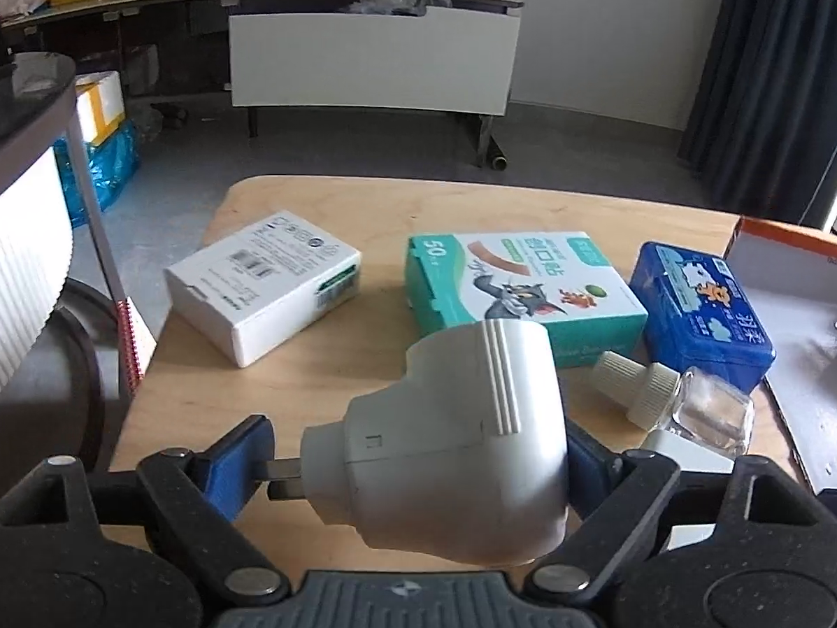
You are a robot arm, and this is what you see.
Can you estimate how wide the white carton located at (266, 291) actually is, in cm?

8.2 cm

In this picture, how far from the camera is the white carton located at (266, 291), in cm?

22.7 cm

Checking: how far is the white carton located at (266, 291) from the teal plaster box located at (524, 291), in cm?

11.6 cm

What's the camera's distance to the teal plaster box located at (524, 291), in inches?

9.2 in

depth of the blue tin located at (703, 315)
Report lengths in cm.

22.6 cm

